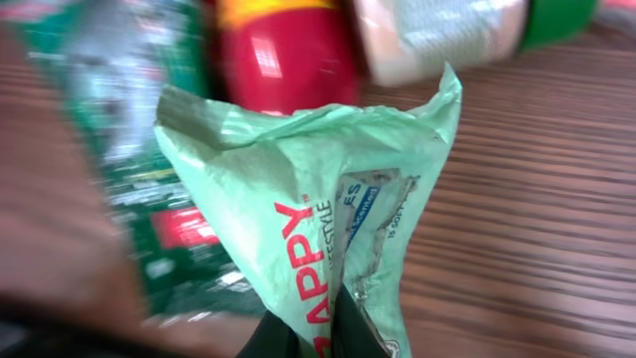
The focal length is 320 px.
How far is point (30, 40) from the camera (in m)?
0.201
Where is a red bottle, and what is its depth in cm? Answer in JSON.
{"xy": [288, 60], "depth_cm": 13.9}
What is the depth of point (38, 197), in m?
0.276
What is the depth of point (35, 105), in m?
0.249
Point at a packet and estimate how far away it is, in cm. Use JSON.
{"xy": [319, 175], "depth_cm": 7.2}
